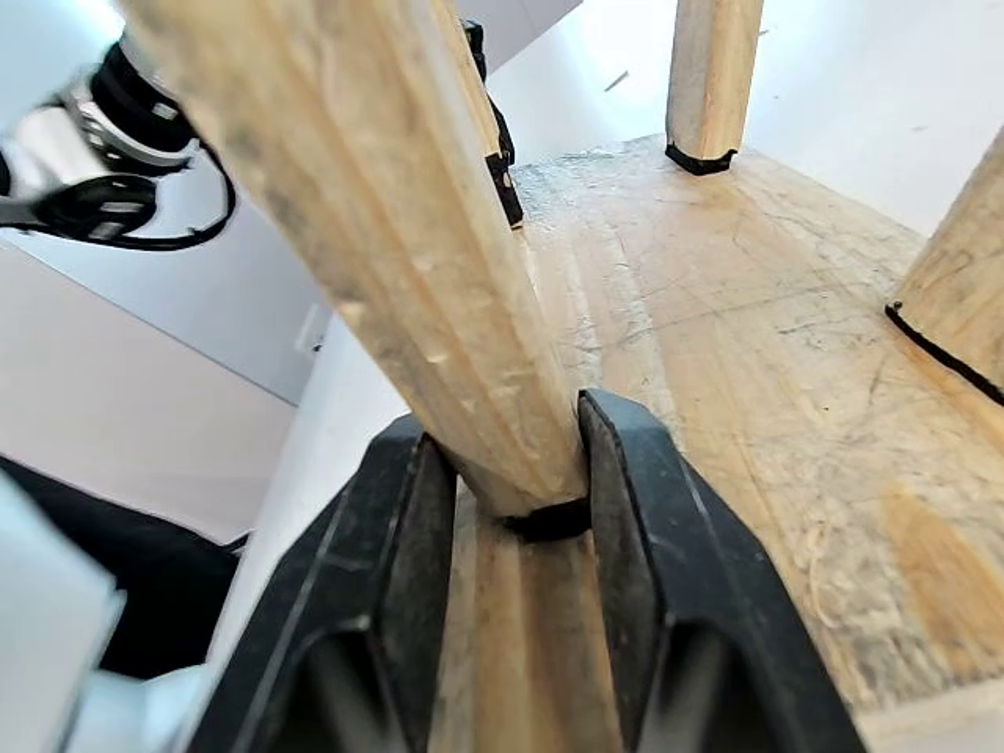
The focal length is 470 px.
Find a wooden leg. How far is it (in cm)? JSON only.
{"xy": [716, 35], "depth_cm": 18.4}
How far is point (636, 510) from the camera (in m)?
0.061
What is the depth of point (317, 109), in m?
0.052
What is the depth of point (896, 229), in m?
0.144
